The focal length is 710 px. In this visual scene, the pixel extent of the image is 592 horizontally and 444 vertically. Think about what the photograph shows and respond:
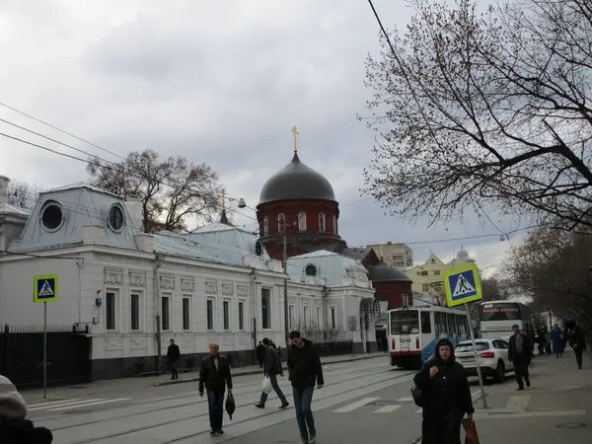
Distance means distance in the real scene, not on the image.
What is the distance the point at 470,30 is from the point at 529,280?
49.8 m

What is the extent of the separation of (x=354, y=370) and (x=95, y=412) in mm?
19557

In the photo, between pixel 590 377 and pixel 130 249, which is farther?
pixel 130 249

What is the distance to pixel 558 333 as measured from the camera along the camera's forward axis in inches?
1633

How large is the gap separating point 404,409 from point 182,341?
23.2 metres

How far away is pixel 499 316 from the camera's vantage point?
4384cm

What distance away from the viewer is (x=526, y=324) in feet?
151

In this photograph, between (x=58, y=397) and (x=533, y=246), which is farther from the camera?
(x=533, y=246)

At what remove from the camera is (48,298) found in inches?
940

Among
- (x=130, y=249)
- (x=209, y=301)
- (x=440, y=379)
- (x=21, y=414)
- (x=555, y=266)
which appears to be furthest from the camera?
(x=555, y=266)

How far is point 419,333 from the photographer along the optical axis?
35188 mm

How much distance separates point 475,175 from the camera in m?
13.7

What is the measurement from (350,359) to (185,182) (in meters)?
18.2

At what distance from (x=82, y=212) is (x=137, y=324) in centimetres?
606

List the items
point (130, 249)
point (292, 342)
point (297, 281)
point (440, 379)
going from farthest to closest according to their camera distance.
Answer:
point (297, 281), point (130, 249), point (292, 342), point (440, 379)

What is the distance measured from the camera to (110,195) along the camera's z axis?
35.6 metres

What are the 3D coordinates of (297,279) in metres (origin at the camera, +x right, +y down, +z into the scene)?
(0.12, 4.74, 58.66)

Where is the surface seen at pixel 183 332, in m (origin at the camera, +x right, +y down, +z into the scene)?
(-6.07, 5.91, 38.38)

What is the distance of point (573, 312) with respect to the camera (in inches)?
2603

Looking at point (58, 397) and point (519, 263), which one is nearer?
point (58, 397)

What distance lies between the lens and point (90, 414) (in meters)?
17.2

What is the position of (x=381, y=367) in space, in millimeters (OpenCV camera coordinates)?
(4580, 7810, 38344)

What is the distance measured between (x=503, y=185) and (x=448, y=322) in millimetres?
26540
